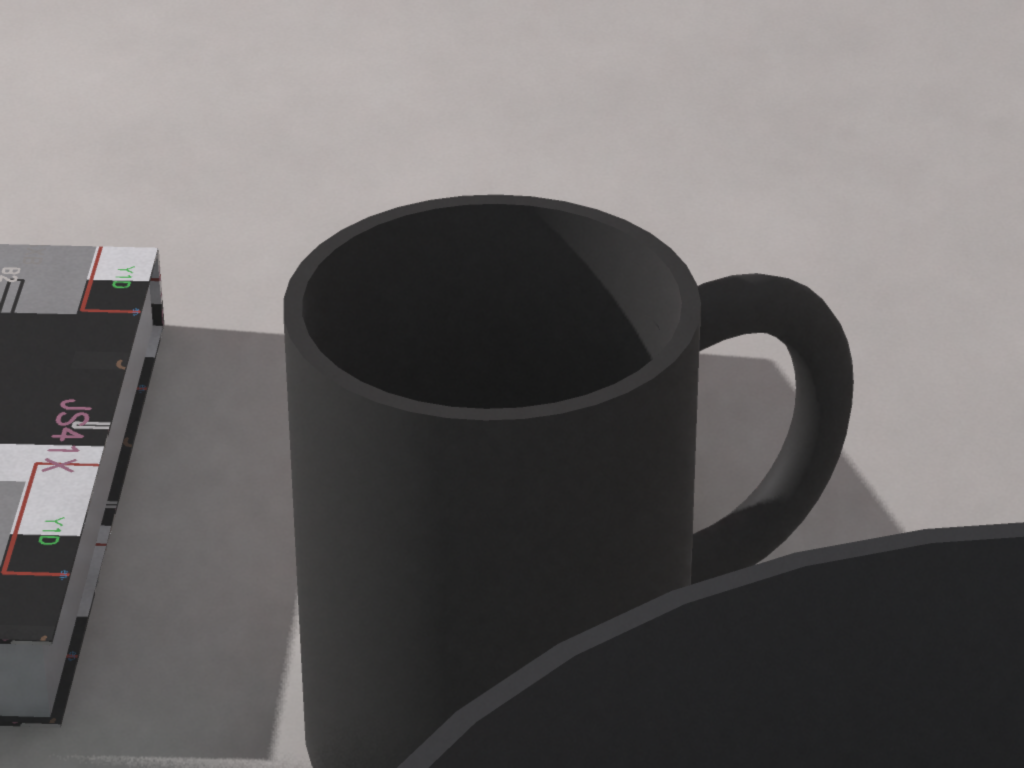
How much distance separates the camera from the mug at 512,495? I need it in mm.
About 479 millimeters
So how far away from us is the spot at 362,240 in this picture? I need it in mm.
About 516 millimeters
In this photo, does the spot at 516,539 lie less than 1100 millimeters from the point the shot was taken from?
Yes
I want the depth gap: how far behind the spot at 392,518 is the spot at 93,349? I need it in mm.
About 123 millimeters
